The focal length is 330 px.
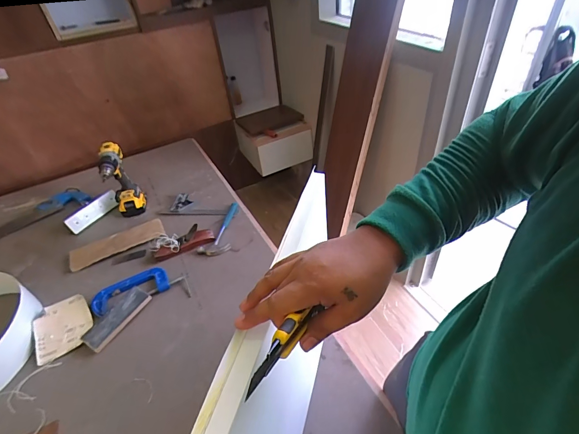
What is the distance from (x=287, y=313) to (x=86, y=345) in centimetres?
74.5

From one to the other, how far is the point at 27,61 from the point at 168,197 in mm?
905

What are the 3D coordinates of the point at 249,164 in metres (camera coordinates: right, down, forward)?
(-0.225, -0.291, 1.817)

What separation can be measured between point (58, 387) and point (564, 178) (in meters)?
0.974

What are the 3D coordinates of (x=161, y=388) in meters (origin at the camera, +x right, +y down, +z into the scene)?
(-0.286, 0.382, 0.727)

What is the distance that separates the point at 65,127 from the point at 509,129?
190.3 centimetres

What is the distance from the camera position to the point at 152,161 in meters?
1.311

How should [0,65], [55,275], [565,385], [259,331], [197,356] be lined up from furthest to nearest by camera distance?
[0,65] → [55,275] → [197,356] → [259,331] → [565,385]

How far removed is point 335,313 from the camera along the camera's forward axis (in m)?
0.300

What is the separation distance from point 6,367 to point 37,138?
121.6 cm

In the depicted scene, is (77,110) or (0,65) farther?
(77,110)

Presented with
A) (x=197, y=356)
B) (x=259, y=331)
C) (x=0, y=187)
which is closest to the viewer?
(x=259, y=331)

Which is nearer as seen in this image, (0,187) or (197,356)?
(197,356)

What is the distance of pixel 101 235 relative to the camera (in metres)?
1.182

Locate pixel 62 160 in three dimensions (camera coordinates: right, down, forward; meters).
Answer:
(-1.147, -0.287, 1.657)

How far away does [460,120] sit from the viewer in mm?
1026

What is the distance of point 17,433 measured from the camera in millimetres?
677

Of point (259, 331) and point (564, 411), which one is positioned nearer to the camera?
point (564, 411)

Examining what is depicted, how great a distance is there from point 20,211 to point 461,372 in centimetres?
155.8

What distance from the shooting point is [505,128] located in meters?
0.328

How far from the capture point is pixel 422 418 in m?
0.308

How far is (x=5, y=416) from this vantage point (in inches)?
27.53

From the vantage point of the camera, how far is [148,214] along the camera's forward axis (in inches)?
47.30
